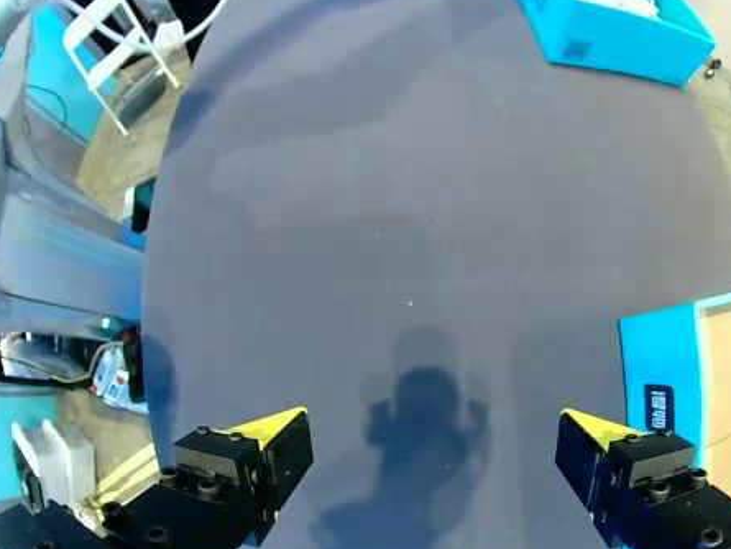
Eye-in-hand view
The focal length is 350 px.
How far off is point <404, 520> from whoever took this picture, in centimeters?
Approximately 32.7 centimeters.
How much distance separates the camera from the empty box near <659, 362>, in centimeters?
Approximately 24.5 centimeters.
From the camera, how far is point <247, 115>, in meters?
Approximately 0.481 meters.
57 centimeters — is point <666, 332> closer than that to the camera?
Yes.
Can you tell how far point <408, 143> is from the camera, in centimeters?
Approximately 42.0 centimeters.
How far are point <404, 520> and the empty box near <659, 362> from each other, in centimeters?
Approximately 33.3 centimeters.
